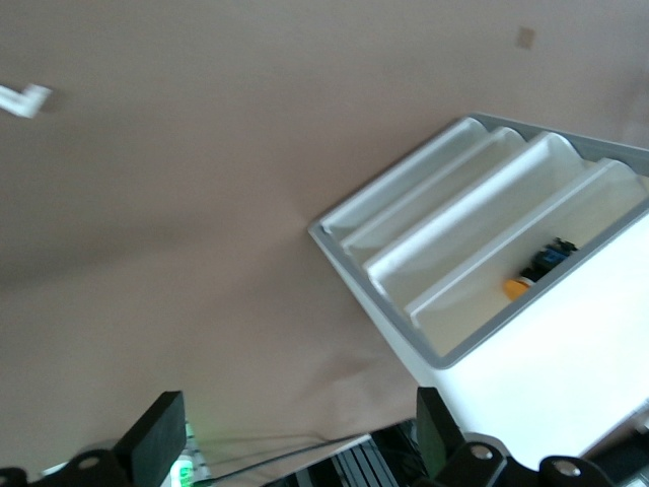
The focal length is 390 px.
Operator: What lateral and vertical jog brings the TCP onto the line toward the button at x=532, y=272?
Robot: 21.2 centimetres to the right, 1.9 centimetres up
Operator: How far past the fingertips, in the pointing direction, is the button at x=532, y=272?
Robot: ~22.3 centimetres
